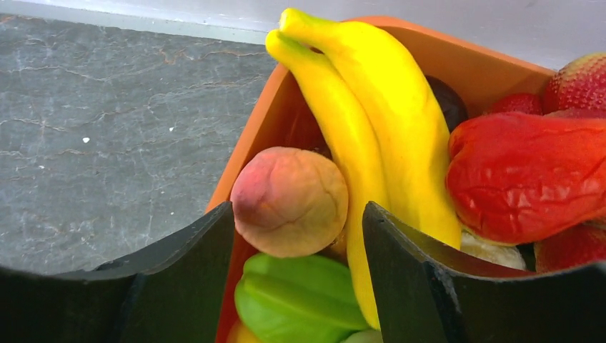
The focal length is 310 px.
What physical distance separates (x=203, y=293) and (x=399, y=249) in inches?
2.52

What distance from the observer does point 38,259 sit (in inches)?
12.61

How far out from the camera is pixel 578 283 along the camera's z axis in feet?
0.12

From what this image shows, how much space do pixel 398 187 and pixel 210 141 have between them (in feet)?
0.82

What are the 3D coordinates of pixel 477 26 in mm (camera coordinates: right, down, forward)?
(190, -157, 330)

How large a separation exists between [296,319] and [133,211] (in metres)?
0.24

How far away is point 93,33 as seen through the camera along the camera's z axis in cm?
38.2

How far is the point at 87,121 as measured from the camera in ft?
1.17

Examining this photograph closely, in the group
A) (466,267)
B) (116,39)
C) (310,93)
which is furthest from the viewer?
(116,39)

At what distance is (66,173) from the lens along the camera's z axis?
0.34 meters

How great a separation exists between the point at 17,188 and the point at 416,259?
0.43 meters

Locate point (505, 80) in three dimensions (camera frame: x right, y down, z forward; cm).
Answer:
(13.1, -5.9, 19.6)

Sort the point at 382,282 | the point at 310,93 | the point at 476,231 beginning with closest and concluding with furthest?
the point at 382,282, the point at 476,231, the point at 310,93

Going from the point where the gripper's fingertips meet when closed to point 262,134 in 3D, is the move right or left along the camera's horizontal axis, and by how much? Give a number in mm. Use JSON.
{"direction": "left", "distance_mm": 21}

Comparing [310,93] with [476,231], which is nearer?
[476,231]

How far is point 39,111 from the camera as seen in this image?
0.36 metres

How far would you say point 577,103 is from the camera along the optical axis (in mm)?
156

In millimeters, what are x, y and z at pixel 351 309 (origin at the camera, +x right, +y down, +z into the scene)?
(29, 81, 181)

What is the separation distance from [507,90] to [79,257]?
41.3 cm

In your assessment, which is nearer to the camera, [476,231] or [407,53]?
[476,231]

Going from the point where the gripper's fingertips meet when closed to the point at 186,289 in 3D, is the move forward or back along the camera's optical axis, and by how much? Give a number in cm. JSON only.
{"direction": "back", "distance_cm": 6.3}

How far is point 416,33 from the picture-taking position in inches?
7.52

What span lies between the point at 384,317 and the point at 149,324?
79 millimetres

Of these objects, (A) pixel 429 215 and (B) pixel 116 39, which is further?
(B) pixel 116 39

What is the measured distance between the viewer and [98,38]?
38.1cm

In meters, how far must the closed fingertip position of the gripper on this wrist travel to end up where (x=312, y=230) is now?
0.02

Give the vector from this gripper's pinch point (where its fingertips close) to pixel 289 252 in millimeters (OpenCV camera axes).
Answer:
(-5, 26, 14)
